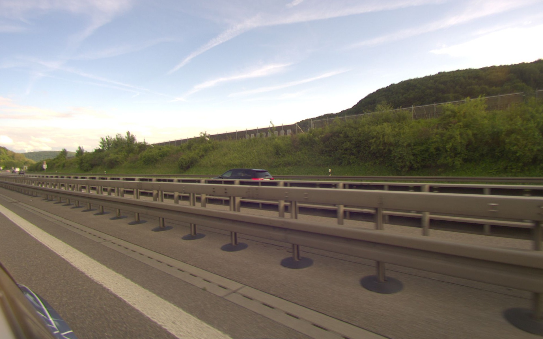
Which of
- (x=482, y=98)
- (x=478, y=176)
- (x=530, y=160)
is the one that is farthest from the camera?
(x=482, y=98)

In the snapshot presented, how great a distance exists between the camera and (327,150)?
2989cm

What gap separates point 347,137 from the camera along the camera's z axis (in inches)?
1163

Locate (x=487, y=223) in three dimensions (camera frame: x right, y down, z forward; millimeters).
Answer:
(2916, 701, 3731)

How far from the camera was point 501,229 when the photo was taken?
3.65 metres

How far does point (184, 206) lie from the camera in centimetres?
1120

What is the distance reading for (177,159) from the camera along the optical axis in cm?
4996

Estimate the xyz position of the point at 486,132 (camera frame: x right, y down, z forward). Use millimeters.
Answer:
(15908, -2582, 20528)

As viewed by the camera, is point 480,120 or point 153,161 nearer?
point 480,120

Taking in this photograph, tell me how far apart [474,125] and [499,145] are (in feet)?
7.39

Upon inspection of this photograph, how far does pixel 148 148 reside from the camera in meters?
70.6

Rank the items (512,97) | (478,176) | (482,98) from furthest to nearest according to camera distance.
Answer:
(512,97)
(482,98)
(478,176)

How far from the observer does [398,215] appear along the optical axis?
4485mm

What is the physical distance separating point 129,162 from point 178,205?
195 ft

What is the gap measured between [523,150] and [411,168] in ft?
24.4

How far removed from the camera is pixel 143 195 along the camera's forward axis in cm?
1018

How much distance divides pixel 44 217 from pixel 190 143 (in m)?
43.8

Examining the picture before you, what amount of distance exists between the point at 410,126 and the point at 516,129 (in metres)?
9.35

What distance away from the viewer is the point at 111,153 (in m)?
77.2

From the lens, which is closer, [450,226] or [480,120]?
[450,226]

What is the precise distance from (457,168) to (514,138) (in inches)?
160

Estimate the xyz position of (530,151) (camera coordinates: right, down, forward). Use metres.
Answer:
(17.06, -1.05, 18.30)

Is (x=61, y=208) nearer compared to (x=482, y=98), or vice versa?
(x=61, y=208)
